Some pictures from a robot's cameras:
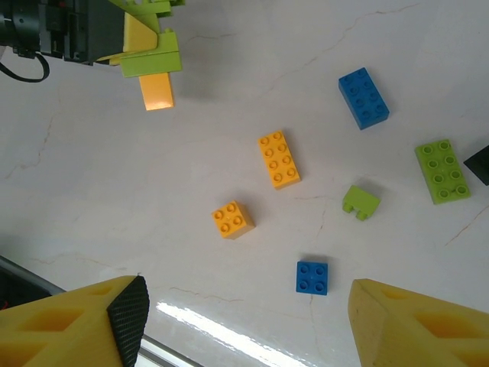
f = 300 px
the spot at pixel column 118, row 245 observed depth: 16.1in.
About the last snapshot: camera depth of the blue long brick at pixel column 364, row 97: 13.2in.
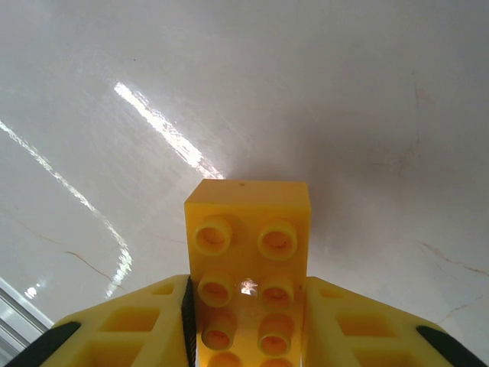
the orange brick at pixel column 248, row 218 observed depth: 2.9in.
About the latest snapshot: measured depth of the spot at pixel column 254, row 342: 3.4in.
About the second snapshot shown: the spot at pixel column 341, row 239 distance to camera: 5.3in.
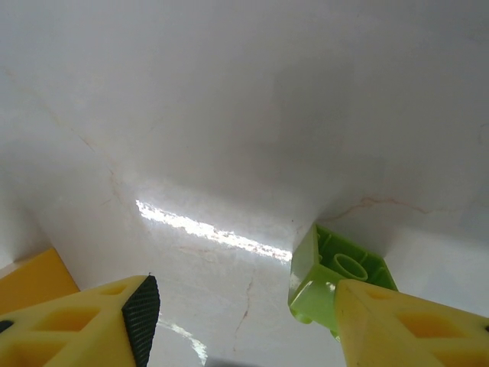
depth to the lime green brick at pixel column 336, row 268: 4.0in.
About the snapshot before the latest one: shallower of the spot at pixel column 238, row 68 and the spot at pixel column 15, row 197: The spot at pixel column 238, row 68.
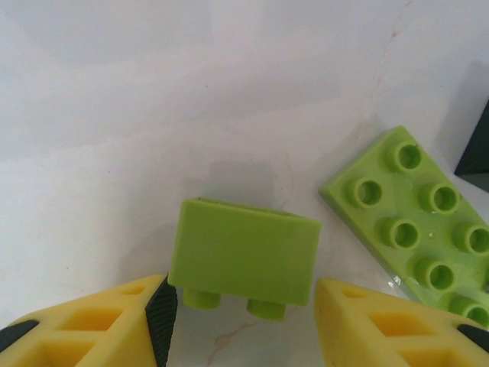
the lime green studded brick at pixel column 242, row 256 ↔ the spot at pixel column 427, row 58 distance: 3.7in.
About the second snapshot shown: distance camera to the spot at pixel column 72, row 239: 6.9in.
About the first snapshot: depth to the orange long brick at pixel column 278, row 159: 13.7in.
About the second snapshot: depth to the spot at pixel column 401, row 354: 2.3in.
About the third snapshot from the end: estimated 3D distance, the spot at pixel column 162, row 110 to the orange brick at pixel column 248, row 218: 3.2in.
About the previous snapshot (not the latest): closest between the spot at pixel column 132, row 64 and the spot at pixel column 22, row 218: The spot at pixel column 132, row 64.
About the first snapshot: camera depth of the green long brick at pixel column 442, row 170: 12.0in.
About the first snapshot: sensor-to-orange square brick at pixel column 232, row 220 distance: 12.8in.
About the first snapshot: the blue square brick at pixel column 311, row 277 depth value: 12.2in.
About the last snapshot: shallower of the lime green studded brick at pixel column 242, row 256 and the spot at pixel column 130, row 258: The lime green studded brick at pixel column 242, row 256.
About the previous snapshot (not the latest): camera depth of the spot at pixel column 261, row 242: 5.0in.
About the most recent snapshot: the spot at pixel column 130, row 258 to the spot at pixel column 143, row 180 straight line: 1.0in.
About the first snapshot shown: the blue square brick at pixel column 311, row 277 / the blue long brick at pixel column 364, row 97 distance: 8.1in.
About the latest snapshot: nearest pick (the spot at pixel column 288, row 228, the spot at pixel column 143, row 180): The spot at pixel column 288, row 228.
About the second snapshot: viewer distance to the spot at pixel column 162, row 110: 5.3in.
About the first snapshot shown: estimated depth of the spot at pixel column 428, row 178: 12.1in.
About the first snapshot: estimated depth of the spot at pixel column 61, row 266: 16.8in.
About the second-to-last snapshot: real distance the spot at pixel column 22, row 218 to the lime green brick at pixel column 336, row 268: 6.1in.
